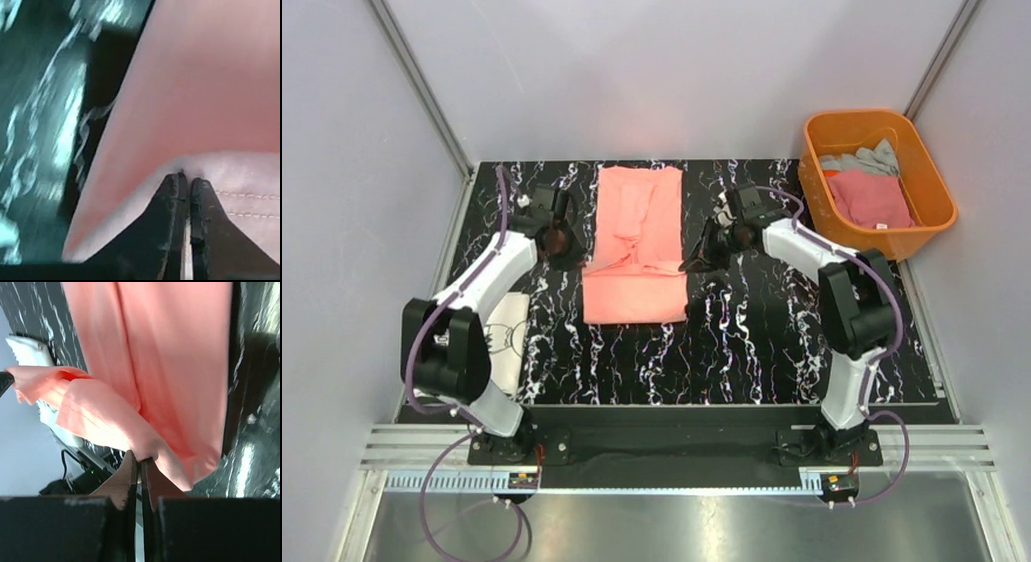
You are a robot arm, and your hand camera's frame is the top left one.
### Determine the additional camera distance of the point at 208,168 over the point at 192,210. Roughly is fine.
Estimated 5 centimetres.

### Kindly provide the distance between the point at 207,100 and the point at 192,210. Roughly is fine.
It comes to 14 centimetres.

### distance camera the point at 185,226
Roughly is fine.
It's 11 centimetres away.

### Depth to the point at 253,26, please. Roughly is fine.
Roughly 23 centimetres.

